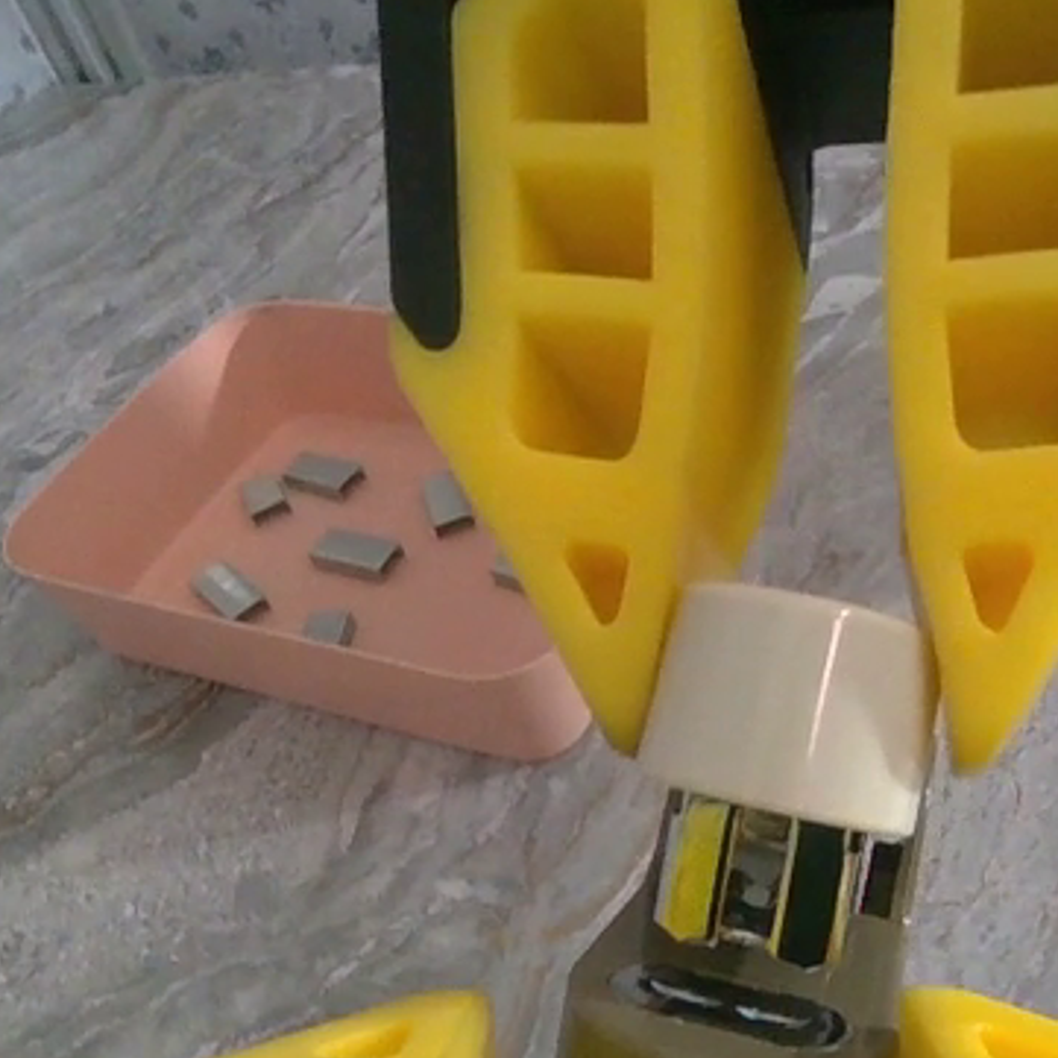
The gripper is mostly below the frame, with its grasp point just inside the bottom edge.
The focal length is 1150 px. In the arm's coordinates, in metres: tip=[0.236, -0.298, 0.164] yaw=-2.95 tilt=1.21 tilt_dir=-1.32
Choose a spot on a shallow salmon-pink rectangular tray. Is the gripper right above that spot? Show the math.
Shallow salmon-pink rectangular tray: pixel (104, 564)
Going straight down, the gripper lands at: (689, 1055)
Gap right in the image ≈ -0.202 m
Gap up in the image ≈ 0.217 m
Image right, in the arm's axes = (cos(yaw), sin(yaw)) = (cos(-2.95), sin(-2.95)) = (-0.982, -0.190)
Image up, in the arm's axes = (-sin(yaw), cos(yaw)) = (0.190, -0.982)
Move = gap right × image right + gap up × image up = -0.202 × (-0.982, -0.190) + 0.217 × (0.190, -0.982) = (0.240, -0.175) m
New position = tip + move = (0.236, -0.298) + (0.240, -0.175) = (0.476, -0.473) m
Length of the move = √(0.240² + (-0.175)²) = 0.297 m
Lined up (within 0.02 m)? 0.297 ≥ 0.02, so no
